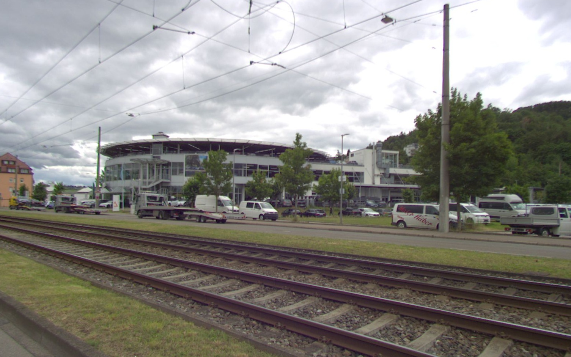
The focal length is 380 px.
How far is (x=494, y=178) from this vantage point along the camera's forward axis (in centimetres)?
2247

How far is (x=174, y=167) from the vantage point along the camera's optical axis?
246 feet

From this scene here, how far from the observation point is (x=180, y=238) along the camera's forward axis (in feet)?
46.6

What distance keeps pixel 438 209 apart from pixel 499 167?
196 inches

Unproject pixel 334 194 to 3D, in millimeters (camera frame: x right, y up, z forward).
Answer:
(6646, -2157, 51201)

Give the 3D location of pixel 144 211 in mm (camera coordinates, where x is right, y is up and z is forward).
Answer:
(-14094, -3231, 37615)

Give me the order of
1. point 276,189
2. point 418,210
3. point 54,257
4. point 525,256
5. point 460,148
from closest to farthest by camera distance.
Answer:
point 525,256
point 54,257
point 460,148
point 418,210
point 276,189

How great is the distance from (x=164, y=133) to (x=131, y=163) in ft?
28.8

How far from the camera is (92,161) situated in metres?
59.2

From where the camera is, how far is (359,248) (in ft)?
33.6

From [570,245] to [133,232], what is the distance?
17117 mm

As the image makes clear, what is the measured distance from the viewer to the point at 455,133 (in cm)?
2164

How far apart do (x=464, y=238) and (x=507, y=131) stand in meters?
9.08

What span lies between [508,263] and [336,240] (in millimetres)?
4681

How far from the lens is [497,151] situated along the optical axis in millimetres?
22780

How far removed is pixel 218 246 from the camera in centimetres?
1212

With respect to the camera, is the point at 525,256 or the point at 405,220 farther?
the point at 405,220

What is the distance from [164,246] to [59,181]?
251ft

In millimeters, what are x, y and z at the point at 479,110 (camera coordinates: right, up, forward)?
(11131, 3746, 21929)

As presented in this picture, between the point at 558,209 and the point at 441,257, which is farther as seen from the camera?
the point at 558,209

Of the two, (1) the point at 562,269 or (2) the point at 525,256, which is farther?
(2) the point at 525,256

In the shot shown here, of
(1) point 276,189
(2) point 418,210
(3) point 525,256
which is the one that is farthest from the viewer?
(1) point 276,189

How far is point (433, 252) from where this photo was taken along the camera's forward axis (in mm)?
9177
